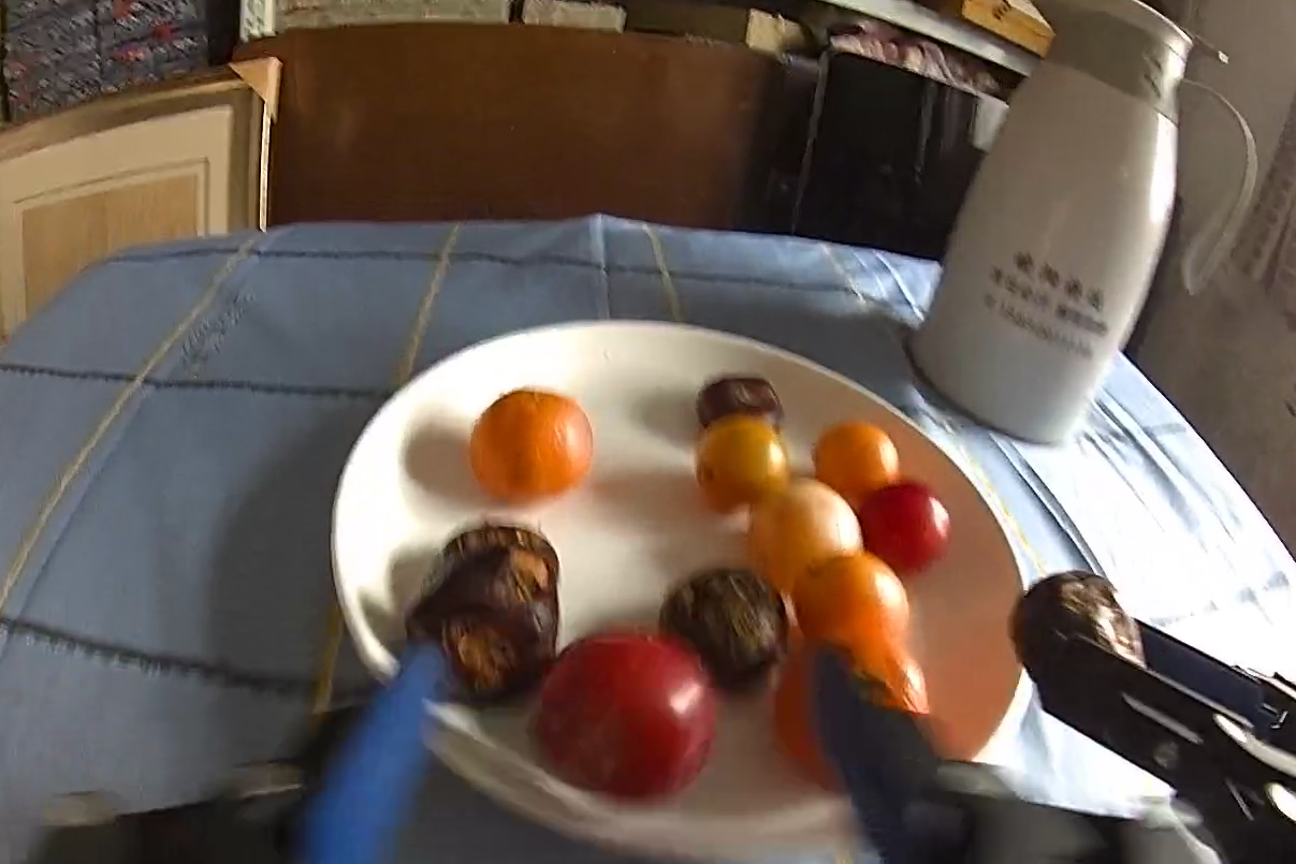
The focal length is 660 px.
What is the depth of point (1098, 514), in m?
0.321
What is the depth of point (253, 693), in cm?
18.2
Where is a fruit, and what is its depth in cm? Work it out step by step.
Position in the image: (529, 449)
Edge pixels: (469, 445), (592, 445)
Apparent size = 592 - 469 = 123 px
Physical size ≈ 4.5 cm
Distance = focal length × physical size / apparent size = 660 × 4.5 / 123 = 24.1 cm
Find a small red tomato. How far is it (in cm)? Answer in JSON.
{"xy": [625, 719], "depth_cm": 16.1}
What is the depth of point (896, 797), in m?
0.074
